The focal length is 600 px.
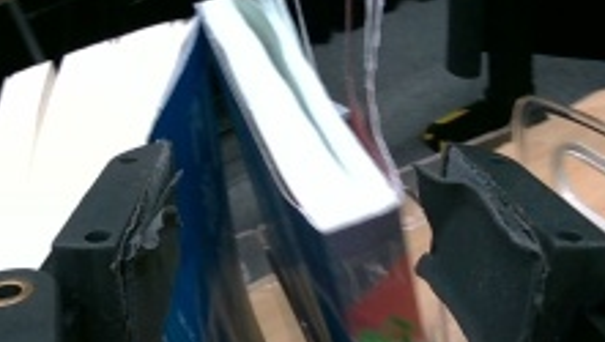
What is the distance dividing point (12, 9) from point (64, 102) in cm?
160.4

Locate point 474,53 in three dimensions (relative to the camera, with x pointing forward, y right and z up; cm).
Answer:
(152.9, 42.8, 29.2)

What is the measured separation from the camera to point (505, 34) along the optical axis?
1454 millimetres

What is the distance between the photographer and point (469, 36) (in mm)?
1506

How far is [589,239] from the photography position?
2.99 inches

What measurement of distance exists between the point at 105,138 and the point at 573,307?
0.441 ft

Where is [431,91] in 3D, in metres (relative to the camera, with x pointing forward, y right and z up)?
(1.975, 0.414, 0.255)

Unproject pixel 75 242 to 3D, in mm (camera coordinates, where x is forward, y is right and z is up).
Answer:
(73, -29, -9)

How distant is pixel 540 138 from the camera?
31.5 centimetres

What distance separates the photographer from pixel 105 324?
0.075 meters

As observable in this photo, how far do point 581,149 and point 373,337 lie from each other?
21.2cm

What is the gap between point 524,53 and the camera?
149.5 cm

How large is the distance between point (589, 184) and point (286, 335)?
26.2 centimetres

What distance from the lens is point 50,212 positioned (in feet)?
0.475

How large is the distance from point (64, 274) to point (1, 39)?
5.960ft

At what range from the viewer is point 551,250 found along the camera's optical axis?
7.6cm

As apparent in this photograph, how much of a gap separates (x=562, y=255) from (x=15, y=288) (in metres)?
0.067

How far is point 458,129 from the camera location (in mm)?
1710
